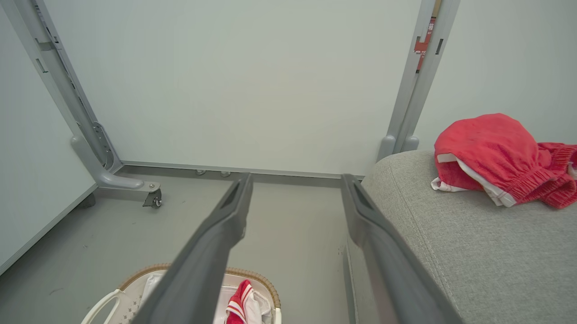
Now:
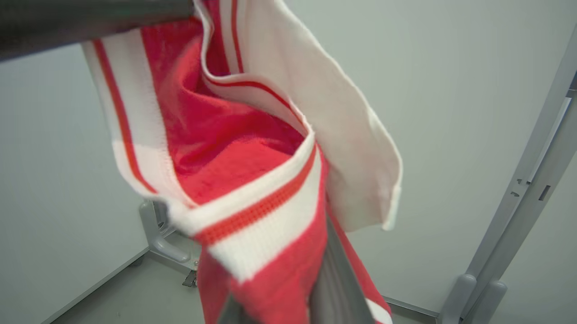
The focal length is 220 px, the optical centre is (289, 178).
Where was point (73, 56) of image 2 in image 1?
out of view
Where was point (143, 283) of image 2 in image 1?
[102, 218]
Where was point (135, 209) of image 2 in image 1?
[66, 145]
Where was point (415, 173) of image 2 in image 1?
[335, 45]
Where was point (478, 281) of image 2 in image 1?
[397, 139]
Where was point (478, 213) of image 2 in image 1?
[390, 76]
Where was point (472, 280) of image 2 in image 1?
[392, 139]
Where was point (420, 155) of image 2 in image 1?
[336, 26]
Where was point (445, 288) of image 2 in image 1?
[372, 154]
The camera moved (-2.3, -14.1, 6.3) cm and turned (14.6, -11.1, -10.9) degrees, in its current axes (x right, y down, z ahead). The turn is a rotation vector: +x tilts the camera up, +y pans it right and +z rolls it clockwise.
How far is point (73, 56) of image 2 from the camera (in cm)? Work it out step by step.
In image 1: out of view, so can't triangulate
Depth by eye ~ 47.2 cm
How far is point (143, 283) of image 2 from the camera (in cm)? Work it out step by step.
In image 1: (102, 218)
Lens distortion: too large to triangulate
Depth by eye ~ 73.8 cm
